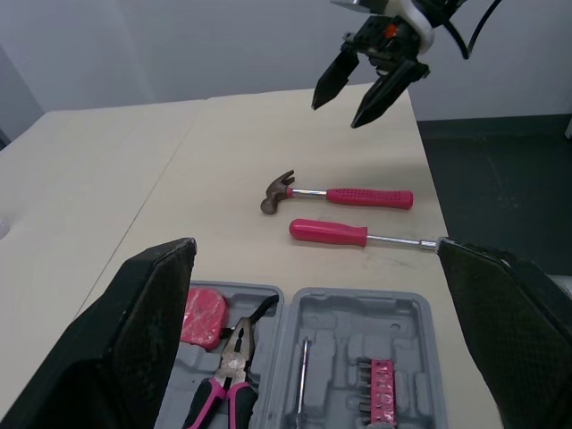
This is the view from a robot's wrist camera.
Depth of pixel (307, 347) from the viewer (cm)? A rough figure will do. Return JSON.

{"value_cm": 29}

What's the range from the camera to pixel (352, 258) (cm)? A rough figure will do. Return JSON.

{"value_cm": 37}

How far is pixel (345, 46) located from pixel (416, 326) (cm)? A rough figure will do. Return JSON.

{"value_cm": 28}

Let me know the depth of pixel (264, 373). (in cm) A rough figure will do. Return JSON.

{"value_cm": 28}

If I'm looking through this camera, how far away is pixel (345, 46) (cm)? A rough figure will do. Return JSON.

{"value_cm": 36}

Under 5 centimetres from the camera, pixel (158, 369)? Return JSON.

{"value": false}

